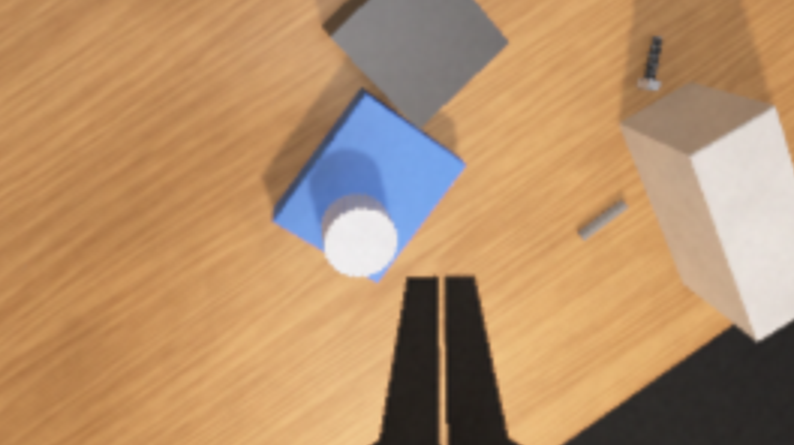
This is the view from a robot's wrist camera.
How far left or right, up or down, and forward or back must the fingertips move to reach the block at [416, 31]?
Left by 0.4 inches, up by 0.3 inches, forward by 7.8 inches.
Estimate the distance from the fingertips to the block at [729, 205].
10.7 inches.
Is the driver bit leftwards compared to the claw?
No.
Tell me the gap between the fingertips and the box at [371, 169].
9.2 inches.
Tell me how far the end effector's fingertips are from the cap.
8.6 inches.
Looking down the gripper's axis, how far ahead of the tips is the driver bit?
10.3 inches.
